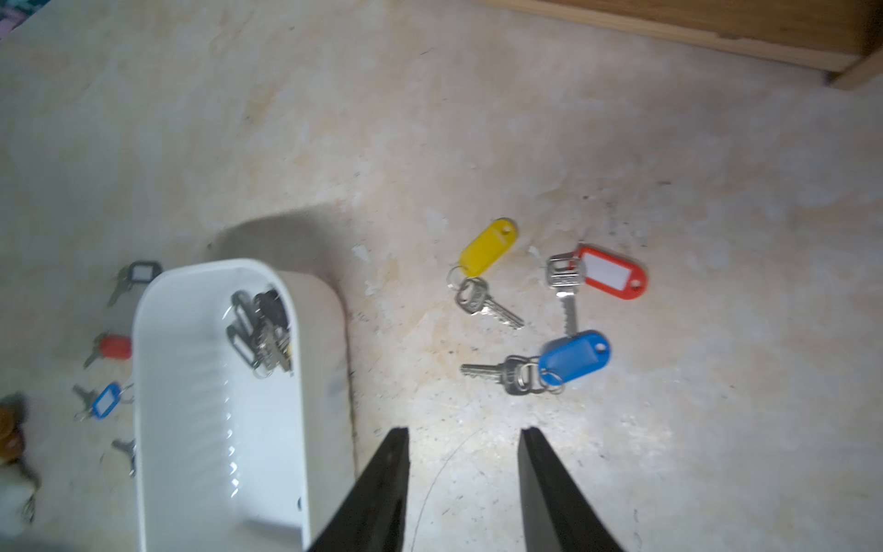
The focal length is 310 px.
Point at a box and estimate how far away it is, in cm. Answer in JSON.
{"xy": [192, 406], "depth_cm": 26.2}
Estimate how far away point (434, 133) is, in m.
0.243
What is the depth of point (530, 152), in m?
0.221
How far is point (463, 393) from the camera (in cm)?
23.2
